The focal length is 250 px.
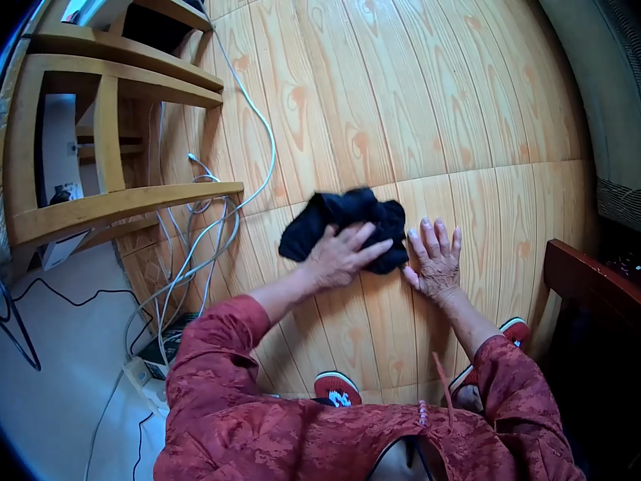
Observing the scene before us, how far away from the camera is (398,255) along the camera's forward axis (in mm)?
426

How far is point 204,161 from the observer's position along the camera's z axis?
470mm

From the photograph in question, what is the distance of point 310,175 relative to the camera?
438 mm

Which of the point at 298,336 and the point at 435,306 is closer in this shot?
the point at 435,306

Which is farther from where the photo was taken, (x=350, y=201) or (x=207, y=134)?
(x=207, y=134)

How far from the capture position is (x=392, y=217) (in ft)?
1.350

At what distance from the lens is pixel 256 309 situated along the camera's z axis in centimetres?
35.2

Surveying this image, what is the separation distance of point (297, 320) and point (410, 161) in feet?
1.314

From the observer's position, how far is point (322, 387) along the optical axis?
20.85 inches

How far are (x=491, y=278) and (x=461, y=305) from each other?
127mm

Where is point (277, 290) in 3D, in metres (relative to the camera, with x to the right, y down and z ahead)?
(-0.069, 0.080, 0.387)

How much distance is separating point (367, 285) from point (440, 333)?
211 millimetres

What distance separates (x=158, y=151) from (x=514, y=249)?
33.11 inches

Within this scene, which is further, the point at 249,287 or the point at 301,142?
the point at 249,287

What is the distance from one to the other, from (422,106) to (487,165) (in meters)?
0.165

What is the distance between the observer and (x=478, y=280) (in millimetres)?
431

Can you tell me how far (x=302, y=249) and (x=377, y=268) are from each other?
14.3cm

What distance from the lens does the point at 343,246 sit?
41.8 centimetres

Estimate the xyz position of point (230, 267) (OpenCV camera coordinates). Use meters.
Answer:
(-0.201, 0.060, 0.524)

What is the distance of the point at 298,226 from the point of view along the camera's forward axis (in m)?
0.460

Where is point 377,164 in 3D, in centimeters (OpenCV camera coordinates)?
(10.0, -13.3, 41.1)
